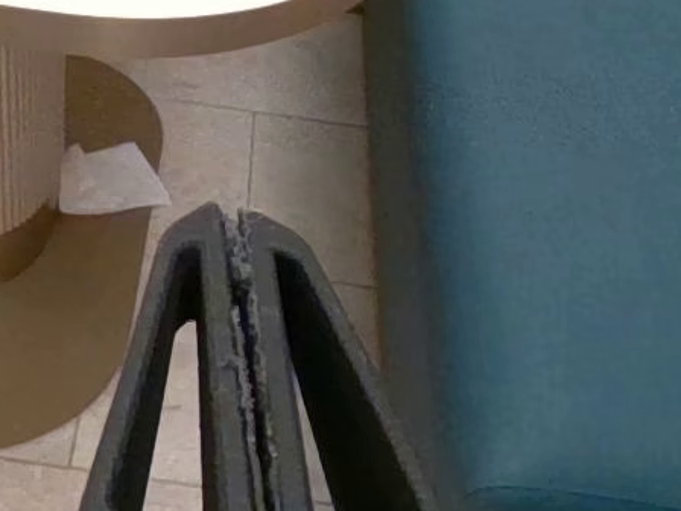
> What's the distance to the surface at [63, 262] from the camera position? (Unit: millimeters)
Approximately 1229 mm.
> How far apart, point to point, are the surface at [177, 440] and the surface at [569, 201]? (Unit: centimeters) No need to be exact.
approx 53 cm
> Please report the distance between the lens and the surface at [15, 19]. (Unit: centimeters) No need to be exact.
Roughly 38 cm from the viewpoint.
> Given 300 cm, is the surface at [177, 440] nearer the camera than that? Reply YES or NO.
YES
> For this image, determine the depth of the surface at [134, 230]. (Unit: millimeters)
The depth is 1291 mm.
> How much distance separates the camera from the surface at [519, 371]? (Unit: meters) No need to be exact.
Its depth is about 0.70 m.
